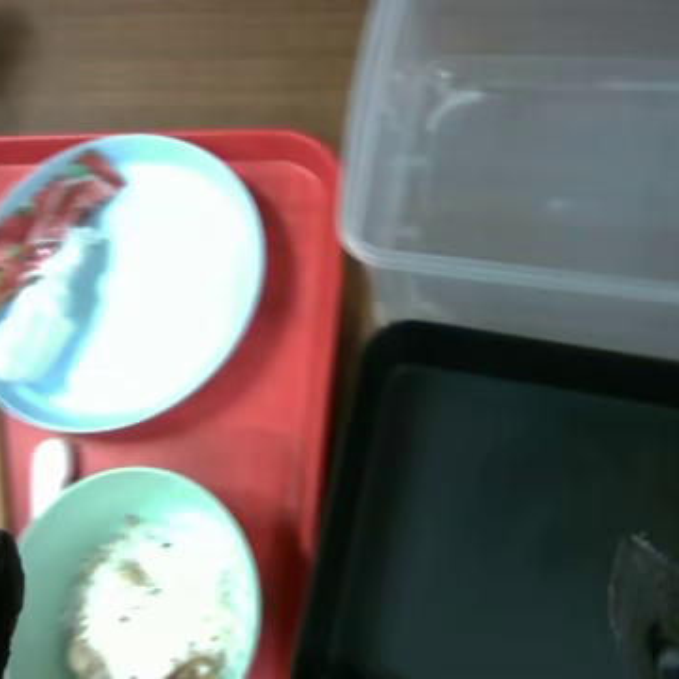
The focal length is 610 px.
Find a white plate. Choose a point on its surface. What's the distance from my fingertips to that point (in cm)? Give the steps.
Where the fingertips would meet: pixel (313, 563), depth ~ 9.5 cm
White plate: pixel (166, 289), depth ~ 35.8 cm
Ahead = object depth - fingertip depth = 35.8 - 9.5 = 26.3 cm
Right of the fingertips ~ -8.6 cm
Down from the fingertips ~ -6.3 cm
Straight-line distance = sqrt(ahead**2 + right**2 + down**2) = sqrt(26.3**2 + (-8.6)**2 + (-6.3)**2) = 28.4 cm
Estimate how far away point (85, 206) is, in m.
0.38
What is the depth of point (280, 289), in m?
0.35
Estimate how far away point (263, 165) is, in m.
0.38
